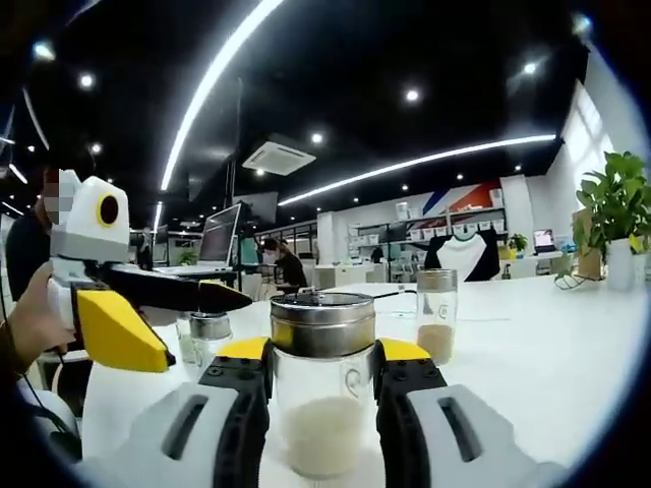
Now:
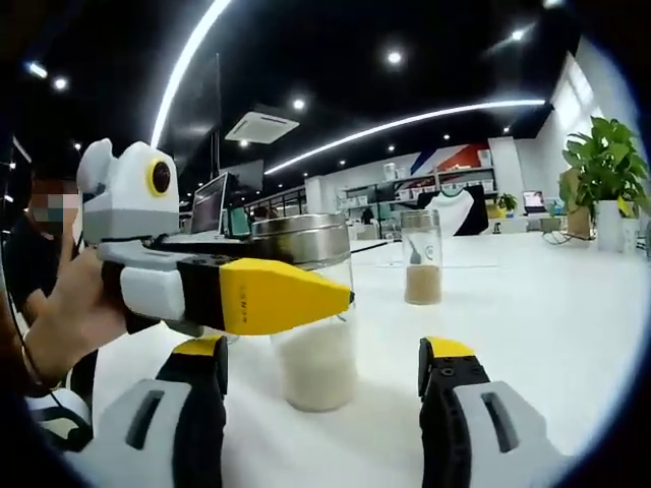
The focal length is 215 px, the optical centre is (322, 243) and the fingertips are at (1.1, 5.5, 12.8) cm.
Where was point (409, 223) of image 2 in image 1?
[426, 284]
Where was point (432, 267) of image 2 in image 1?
[446, 328]
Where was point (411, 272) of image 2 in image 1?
[424, 331]
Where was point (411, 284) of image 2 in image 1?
[423, 342]
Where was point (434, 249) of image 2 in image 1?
[448, 309]
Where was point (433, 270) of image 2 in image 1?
[447, 331]
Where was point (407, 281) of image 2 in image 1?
[419, 337]
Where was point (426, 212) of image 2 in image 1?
[444, 274]
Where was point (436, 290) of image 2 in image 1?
[449, 349]
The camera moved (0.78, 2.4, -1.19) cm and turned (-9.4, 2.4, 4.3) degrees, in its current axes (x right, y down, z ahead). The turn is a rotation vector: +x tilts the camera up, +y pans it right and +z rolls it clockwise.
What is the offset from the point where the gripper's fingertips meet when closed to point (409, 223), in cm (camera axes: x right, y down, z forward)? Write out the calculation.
In image 1: (426, 284)
Lens distortion: too large to triangulate
Depth by eye ~ 25.3 cm
Right of the camera ~ 10.8 cm
Down from the camera ~ -2.6 cm
From the fingertips = (right, down, depth) - fingertips = (10.8, -2.6, 25.3) - (1.1, 5.5, 12.8) = (9.7, -8.1, 12.5) cm
Between the fingers? no
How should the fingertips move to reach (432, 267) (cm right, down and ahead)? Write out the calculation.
In image 1: (446, 328)
Lens distortion: too large to triangulate
Depth by eye ~ 24.6 cm
Right of the camera ~ 13.9 cm
Down from the camera ~ 3.1 cm
From the fingertips = (right, down, depth) - fingertips = (13.9, 3.1, 24.6) - (1.1, 5.5, 12.8) = (12.8, -2.4, 11.8) cm
Between the fingers? no
